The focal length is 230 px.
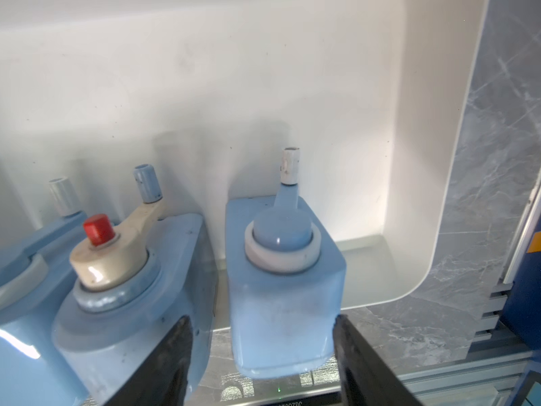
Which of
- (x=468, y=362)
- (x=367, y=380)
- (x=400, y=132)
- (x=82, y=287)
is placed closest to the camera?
(x=367, y=380)

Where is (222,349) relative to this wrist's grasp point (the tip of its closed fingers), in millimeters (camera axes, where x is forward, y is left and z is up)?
(130, 45, -86)

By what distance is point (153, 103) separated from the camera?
0.132 m

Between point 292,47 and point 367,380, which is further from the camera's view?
point 292,47

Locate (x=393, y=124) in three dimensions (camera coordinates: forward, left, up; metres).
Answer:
(0.154, -0.082, 0.049)

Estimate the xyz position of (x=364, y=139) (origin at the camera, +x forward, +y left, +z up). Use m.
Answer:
(0.156, -0.063, 0.041)

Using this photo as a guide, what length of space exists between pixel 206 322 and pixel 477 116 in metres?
0.221

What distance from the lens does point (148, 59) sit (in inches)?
4.84

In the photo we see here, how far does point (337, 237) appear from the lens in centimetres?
18.7

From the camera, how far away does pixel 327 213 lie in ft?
0.577

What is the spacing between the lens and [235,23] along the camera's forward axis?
4.79 inches

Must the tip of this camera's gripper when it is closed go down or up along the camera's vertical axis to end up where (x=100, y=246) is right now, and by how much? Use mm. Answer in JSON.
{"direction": "up", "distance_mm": 32}

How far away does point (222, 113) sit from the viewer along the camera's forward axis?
138 mm

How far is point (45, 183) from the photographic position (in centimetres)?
14.2

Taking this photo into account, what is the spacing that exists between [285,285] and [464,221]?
0.630 ft

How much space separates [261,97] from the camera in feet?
0.451

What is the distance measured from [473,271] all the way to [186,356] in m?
0.265

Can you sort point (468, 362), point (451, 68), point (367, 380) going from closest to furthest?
point (367, 380)
point (451, 68)
point (468, 362)

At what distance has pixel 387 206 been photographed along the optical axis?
179 mm

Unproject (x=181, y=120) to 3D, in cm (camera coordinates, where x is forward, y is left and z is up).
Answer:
(13.7, 5.5, 4.7)

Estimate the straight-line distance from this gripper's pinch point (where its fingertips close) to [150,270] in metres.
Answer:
0.055

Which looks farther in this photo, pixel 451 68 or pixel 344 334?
pixel 451 68

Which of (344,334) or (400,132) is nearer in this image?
(344,334)

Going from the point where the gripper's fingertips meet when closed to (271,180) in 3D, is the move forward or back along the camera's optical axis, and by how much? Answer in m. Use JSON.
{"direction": "forward", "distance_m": 0.063}

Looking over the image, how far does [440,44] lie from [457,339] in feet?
0.949

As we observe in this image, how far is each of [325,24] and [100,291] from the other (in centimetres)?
16.6
